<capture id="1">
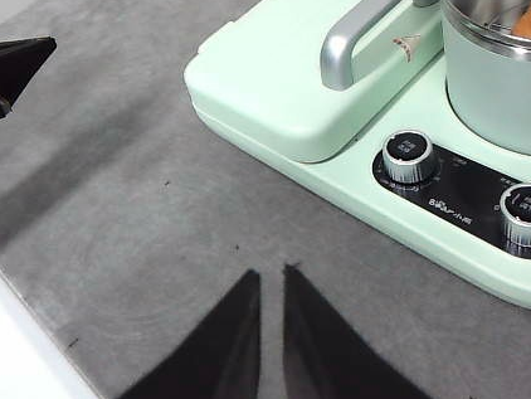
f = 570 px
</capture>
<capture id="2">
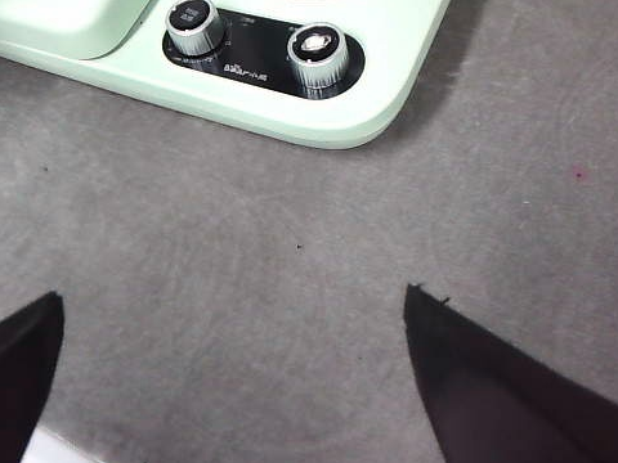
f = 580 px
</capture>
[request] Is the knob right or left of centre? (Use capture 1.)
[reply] right
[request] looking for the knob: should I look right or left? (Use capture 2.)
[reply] left
